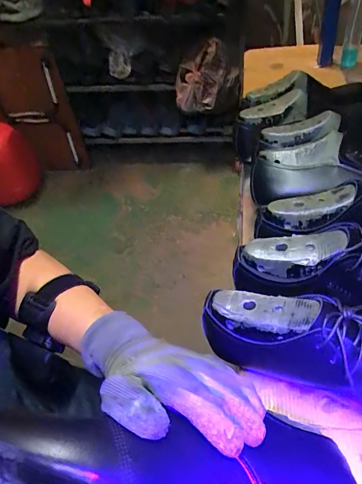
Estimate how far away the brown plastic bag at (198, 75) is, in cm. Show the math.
Edge pixels: (212, 37), (191, 113)
Actual size ≈ 34.0 cm
Apparent size = sqrt((212 - 191)^2 + (113 - 37)^2) = 79 px
Focal length ≈ 340 px
Depth = focal length * actual size / apparent size = 340 * 34.0 / 79 = 146.3 cm
